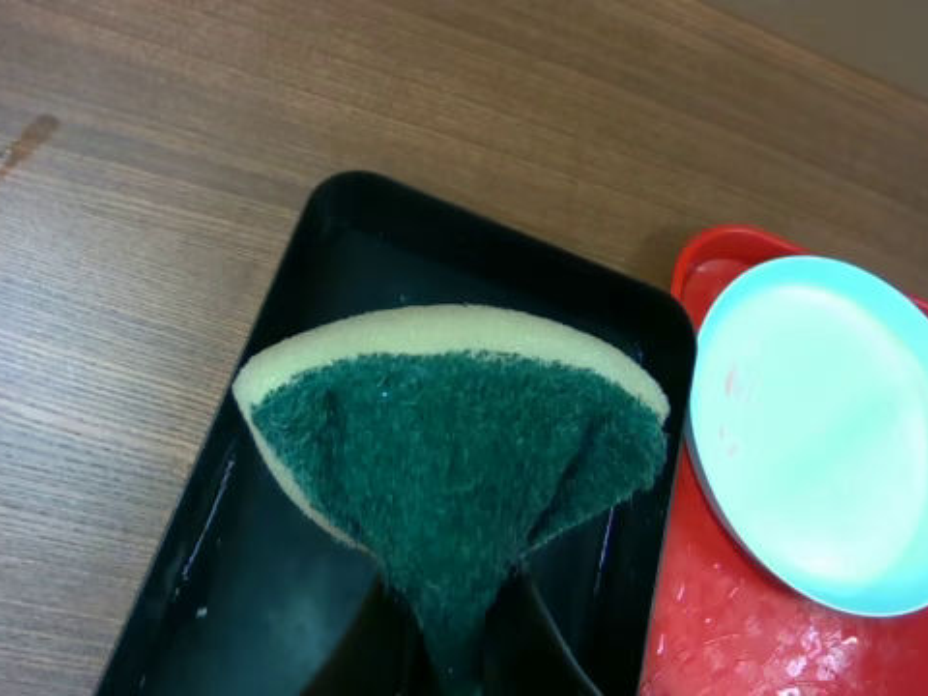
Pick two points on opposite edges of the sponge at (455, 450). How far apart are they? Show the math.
Real size ~ 4.0 cm
Endpoints: (342, 541), (596, 338)
Apparent size = sqrt((596 - 342)**2 + (541 - 338)**2) = 325 px
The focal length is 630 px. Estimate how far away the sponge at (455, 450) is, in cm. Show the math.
Distance = focal length * real size / apparent size = 630 * 4.0 / 325 = 7.8 cm
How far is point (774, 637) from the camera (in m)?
0.300
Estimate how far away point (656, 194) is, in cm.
36.1
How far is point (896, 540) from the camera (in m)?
0.331
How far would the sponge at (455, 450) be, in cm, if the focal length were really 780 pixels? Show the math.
Distance = focal length * real size / apparent size = 780 * 4.0 / 325 = 9.6 cm
